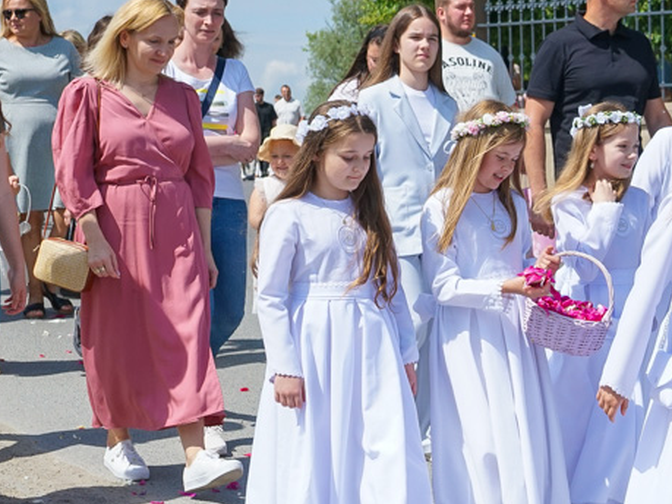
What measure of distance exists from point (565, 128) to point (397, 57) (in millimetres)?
1006

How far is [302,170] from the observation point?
16.9 feet

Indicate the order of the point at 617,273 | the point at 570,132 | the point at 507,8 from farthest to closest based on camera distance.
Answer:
the point at 507,8, the point at 570,132, the point at 617,273

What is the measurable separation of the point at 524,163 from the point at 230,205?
5.19 ft

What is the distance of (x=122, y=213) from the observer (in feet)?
20.8

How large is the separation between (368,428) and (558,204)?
1638mm

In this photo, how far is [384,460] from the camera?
15.9 feet

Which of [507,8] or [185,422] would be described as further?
[507,8]

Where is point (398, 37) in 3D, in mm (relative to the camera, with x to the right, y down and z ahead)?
(303, -1033, 6888)

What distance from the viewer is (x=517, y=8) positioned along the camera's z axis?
19.0 meters

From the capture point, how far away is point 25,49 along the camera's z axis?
9.36 meters

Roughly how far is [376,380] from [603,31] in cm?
317

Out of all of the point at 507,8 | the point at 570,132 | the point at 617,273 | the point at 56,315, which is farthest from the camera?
the point at 507,8

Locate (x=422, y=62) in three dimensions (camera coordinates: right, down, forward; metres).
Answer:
(0.41, -0.90, 6.81)

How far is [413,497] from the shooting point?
4.84m

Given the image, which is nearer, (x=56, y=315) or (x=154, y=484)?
(x=154, y=484)

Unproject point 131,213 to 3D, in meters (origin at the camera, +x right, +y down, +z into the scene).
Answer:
(-0.90, -0.17, 6.35)

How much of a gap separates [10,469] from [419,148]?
2.48 meters

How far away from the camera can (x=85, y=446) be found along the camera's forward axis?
24.2ft

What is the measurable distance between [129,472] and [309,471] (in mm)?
2056

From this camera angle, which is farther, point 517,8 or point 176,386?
point 517,8

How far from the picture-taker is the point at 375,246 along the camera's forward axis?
5081mm

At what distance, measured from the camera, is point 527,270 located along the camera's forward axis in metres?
5.20
